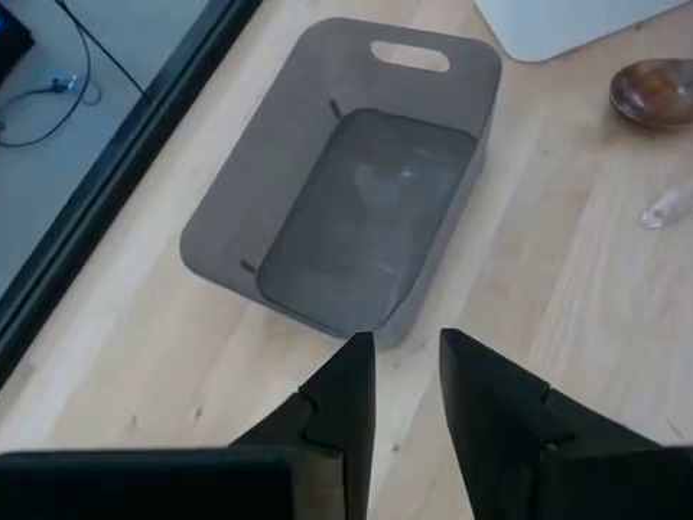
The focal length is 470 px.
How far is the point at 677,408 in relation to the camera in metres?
0.25

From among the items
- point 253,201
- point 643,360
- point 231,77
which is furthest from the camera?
point 231,77

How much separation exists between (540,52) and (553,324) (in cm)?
21.6

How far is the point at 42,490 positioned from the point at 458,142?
34.4 centimetres

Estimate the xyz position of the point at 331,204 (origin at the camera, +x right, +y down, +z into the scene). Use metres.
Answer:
(-0.011, -0.042, 0.355)

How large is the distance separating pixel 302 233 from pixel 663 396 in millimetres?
251

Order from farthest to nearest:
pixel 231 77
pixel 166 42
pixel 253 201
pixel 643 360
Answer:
pixel 166 42
pixel 231 77
pixel 253 201
pixel 643 360

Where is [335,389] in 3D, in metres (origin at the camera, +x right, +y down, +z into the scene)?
(-0.002, 0.021, 0.075)

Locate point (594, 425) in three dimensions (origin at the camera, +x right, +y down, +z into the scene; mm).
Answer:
(33, 22, 61)

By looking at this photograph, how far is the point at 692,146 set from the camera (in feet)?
0.99

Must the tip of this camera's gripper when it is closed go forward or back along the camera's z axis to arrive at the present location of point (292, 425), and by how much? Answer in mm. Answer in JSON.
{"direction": "back", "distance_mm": 45}

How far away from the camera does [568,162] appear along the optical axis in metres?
0.32

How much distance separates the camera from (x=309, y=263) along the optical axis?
34.1cm

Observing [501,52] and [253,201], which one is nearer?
[253,201]

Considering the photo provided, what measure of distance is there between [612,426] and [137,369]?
34.7 centimetres

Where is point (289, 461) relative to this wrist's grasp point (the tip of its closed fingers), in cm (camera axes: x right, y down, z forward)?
(-1.7, -0.5, -7.3)

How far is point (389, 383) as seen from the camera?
29.5cm

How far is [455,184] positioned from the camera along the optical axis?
13.15 inches

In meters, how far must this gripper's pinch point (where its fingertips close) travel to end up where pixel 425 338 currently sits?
0.20

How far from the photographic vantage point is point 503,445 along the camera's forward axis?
0.07 m

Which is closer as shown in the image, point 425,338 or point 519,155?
point 425,338

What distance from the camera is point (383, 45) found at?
1.093 ft

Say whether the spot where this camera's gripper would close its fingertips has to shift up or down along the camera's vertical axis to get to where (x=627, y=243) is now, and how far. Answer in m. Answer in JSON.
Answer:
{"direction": "up", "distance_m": 0.031}

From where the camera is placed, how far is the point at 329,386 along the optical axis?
2.99 inches

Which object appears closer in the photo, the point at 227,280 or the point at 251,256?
the point at 227,280

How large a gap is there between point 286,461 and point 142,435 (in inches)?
13.28

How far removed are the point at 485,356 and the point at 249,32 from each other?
454mm
